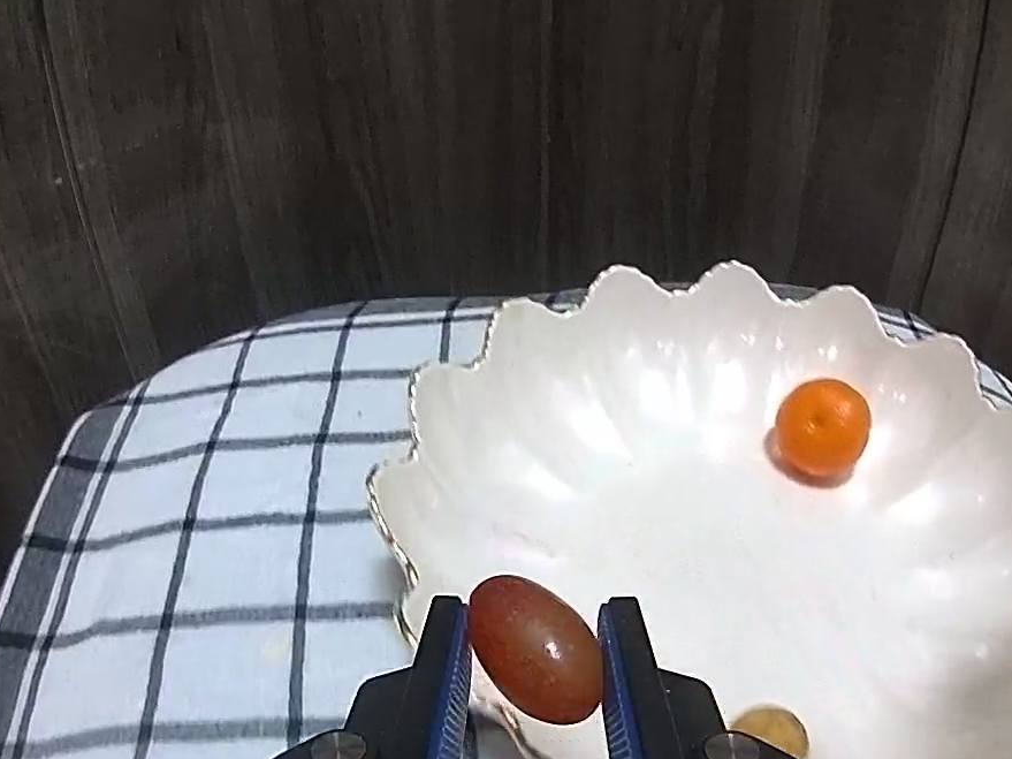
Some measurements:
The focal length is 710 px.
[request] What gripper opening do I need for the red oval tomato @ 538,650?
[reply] The width across the red oval tomato @ 538,650 works out to 0.7 inches.
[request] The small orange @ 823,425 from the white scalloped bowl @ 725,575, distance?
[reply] A string stretched from the small orange @ 823,425 to the white scalloped bowl @ 725,575 would measure 3.3 inches.
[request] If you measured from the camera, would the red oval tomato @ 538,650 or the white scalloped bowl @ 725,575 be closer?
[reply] Of the two, the red oval tomato @ 538,650 and the white scalloped bowl @ 725,575, the one nearest the camera is the red oval tomato.
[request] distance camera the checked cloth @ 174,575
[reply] The depth at the checked cloth @ 174,575 is 11.0 inches.
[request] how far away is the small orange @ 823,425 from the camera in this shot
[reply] The distance between the lens and the small orange @ 823,425 is 11.8 inches.
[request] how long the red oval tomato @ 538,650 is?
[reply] Based on the photo, the length of the red oval tomato @ 538,650 is estimated at 1.1 inches.
